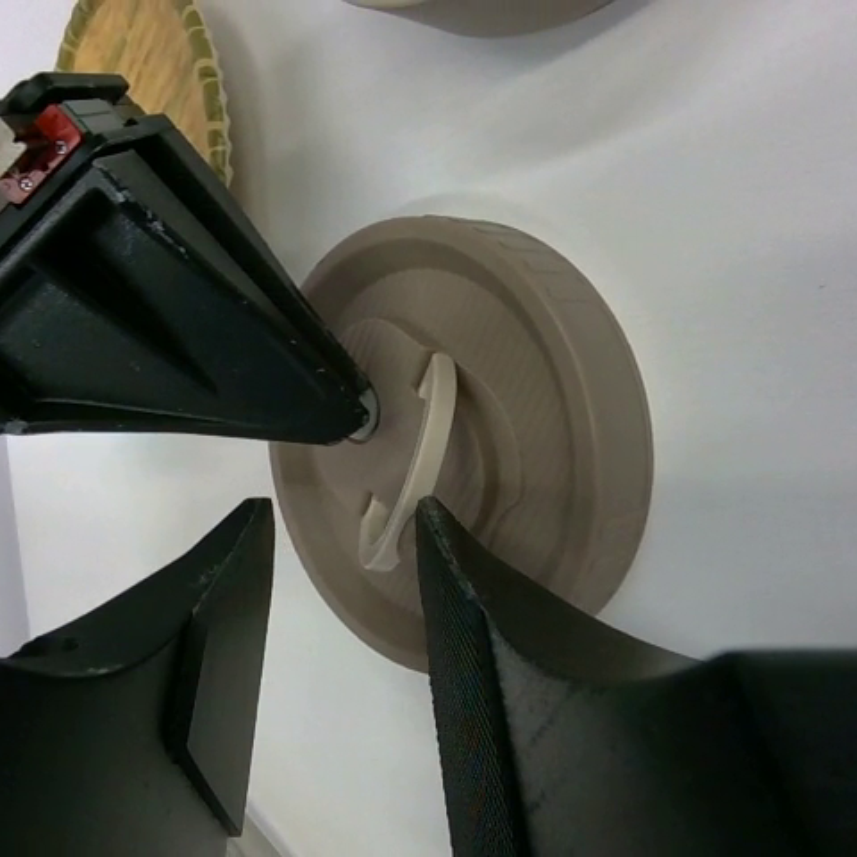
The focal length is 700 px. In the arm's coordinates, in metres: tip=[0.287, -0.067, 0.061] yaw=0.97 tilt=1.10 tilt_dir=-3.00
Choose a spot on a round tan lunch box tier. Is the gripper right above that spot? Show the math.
Round tan lunch box tier: at (549, 465)
Where the gripper would land: (417, 503)
Offset right in the image ≈ 0.027 m
Offset up in the image ≈ 0.012 m
Image right, in the arm's axes = (cos(yaw), sin(yaw)) = (cos(0.97), sin(0.97)) = (0.565, 0.825)
Image up, in the arm's axes = (-sin(yaw), cos(yaw)) = (-0.825, 0.565)
Move = offset right * image right + offset up * image up = 0.027 * (0.565, 0.825) + 0.012 * (-0.825, 0.565) = (0.005, 0.029) m
New position = tip + move = (0.287, -0.067) + (0.005, 0.029) = (0.292, -0.038) m
Distance to move = sqrt(0.005^2 + 0.029^2) = 0.029 m
Lined up (within 0.02 m)? 0.029 >= 0.02, so no
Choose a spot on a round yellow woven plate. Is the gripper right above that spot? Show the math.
Round yellow woven plate: at (152, 43)
Where the gripper would land: (417, 503)
Offset right in the image ≈ -0.156 m
Offset up in the image ≈ 0.148 m
Image right, in the arm's axes = (cos(yaw), sin(yaw)) = (cos(0.97), sin(0.97)) = (0.565, 0.825)
Image up, in the arm's axes = (-sin(yaw), cos(yaw)) = (-0.825, 0.565)
Move = offset right * image right + offset up * image up = -0.156 * (0.565, 0.825) + 0.148 * (-0.825, 0.565) = (-0.210, -0.045) m
New position = tip + move = (0.287, -0.067) + (-0.210, -0.045) = (0.077, -0.112) m
Distance to move = sqrt((-0.210)^2 + (-0.045)^2) = 0.215 m
Lined up (within 0.02 m)? 0.215 >= 0.02, so no
